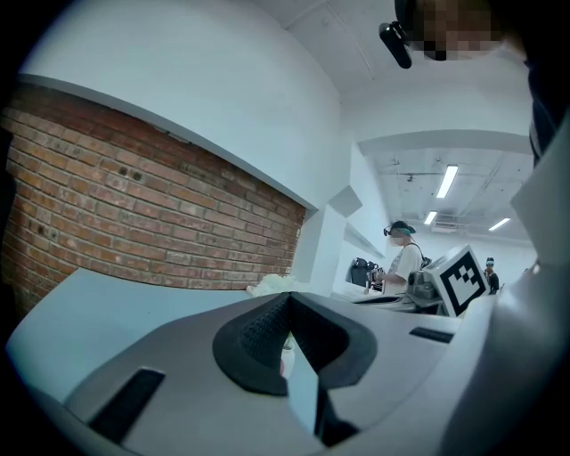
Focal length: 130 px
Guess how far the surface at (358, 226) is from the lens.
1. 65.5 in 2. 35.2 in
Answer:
1.
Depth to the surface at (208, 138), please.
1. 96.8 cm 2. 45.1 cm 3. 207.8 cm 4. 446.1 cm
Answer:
2.
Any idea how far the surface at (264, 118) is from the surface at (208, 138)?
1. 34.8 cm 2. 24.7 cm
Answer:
1.
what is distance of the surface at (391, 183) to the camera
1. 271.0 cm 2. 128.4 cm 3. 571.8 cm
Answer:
1.
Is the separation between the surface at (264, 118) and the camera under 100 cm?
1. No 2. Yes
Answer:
2.
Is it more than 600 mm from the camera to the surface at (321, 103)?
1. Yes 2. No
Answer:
1.
